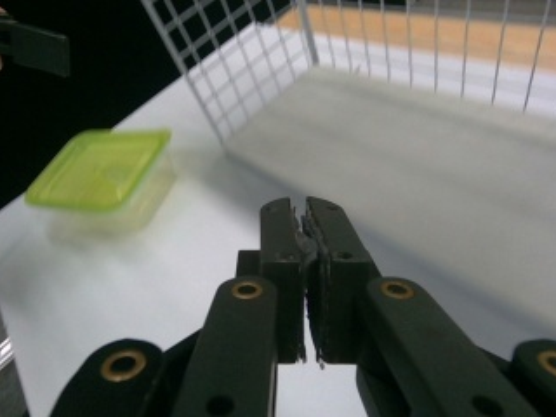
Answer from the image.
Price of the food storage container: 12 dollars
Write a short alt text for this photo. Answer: Robot gripper above a white table with a lidded container
Distance from camera: which is greater, the spot at (414, 292) or the green lid at pixel (101, 171)? Answer: The green lid at pixel (101, 171).
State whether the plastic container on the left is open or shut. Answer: Shut
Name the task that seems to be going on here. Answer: Robotic tabletop manipulation
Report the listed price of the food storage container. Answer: The food storage container is priced at 12 dollars.
